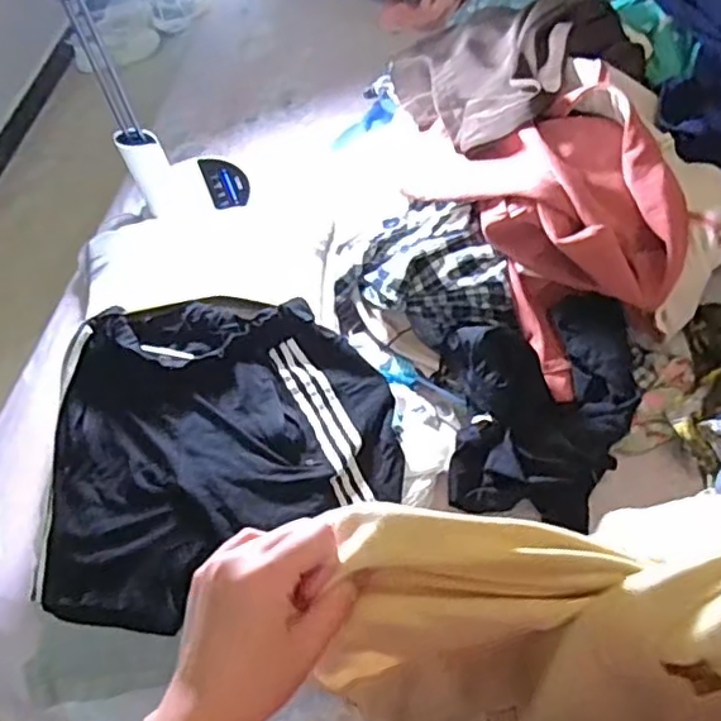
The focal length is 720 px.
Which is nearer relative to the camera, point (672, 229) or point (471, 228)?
point (672, 229)

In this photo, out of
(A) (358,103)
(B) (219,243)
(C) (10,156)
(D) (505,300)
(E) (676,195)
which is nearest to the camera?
(E) (676,195)

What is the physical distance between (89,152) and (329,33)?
82.3cm

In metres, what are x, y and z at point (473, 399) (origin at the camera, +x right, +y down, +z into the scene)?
(0.151, 0.052, 0.957)

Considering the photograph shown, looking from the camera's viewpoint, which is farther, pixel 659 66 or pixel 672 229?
pixel 659 66

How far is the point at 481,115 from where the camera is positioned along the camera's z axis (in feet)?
3.154

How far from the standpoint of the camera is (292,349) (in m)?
0.974

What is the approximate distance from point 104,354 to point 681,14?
0.926m

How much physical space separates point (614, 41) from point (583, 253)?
1.109ft

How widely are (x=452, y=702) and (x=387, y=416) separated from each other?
1.587 feet

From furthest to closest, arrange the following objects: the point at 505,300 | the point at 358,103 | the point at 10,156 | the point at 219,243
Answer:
the point at 10,156 → the point at 358,103 → the point at 219,243 → the point at 505,300

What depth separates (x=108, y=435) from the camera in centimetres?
89.5

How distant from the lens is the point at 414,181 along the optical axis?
1.060 metres

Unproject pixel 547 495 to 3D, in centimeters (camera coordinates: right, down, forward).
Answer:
(24.6, 17.8, 94.4)

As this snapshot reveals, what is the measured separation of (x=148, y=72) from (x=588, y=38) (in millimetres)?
829

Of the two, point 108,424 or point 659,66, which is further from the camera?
point 659,66

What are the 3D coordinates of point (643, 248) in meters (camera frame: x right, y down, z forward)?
(0.363, -0.143, 0.917)

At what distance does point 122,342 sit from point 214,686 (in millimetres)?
627

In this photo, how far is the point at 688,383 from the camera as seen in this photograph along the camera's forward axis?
1001 mm

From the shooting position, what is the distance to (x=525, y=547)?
350 millimetres

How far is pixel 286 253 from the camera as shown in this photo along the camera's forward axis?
3.607 feet

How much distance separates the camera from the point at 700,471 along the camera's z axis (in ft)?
3.188

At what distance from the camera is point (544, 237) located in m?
0.904
